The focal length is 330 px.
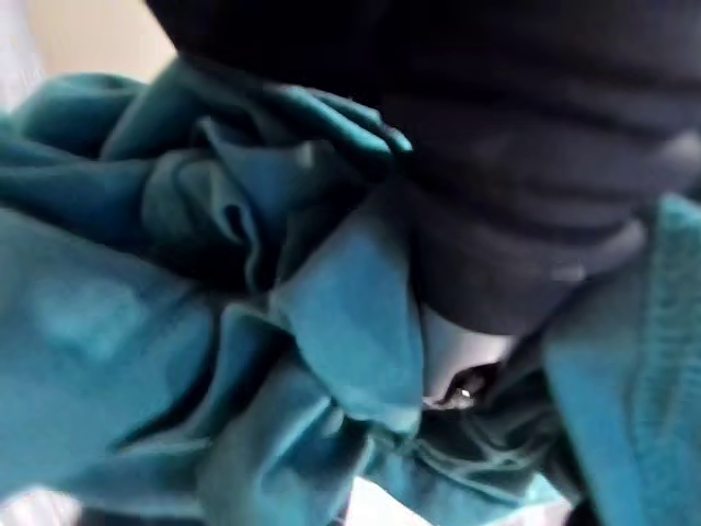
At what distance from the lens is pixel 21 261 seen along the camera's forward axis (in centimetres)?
6.4

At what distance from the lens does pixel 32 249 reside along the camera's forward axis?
6.5 cm

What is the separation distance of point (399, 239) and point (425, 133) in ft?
0.07

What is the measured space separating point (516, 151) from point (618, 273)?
0.133ft

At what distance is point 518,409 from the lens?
0.281 feet

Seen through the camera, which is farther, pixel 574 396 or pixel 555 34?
pixel 574 396

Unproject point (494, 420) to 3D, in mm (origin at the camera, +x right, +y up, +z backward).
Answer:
(37, -39, -90)

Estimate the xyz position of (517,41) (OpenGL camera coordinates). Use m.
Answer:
(0.020, 0.029, -0.042)

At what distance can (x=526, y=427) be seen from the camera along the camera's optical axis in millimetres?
90

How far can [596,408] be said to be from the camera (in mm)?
73

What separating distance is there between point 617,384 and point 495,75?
0.225 ft

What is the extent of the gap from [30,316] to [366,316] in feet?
0.21

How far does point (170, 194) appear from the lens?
0.07m

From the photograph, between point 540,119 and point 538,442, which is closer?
point 540,119

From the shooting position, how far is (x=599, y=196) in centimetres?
5.3

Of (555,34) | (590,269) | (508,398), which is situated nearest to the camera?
(555,34)

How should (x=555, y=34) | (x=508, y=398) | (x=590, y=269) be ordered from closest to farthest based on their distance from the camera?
(x=555, y=34)
(x=590, y=269)
(x=508, y=398)

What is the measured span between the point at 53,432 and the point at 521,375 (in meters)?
0.10

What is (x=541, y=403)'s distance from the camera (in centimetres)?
8.2

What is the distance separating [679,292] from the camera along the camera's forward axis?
0.219 ft

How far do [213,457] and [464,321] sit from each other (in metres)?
0.06

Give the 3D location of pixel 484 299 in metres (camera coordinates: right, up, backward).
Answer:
(0.026, -0.005, -0.068)

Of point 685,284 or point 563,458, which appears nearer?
point 685,284
